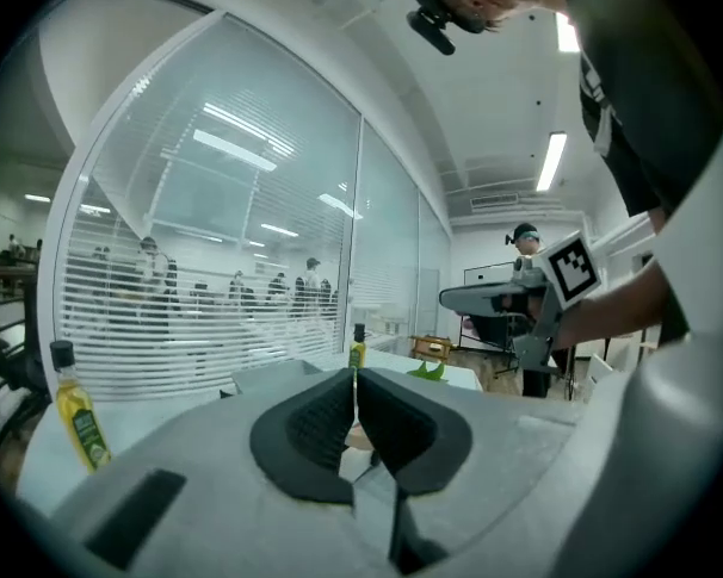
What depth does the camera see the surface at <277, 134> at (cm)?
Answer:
54.6 centimeters
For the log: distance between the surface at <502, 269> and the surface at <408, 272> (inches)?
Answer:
99.8 inches
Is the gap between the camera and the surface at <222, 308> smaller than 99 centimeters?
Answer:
yes
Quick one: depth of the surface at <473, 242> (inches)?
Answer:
139.4 inches
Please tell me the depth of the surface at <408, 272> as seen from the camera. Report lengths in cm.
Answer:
165.7 centimeters
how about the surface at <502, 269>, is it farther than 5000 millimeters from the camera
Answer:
no
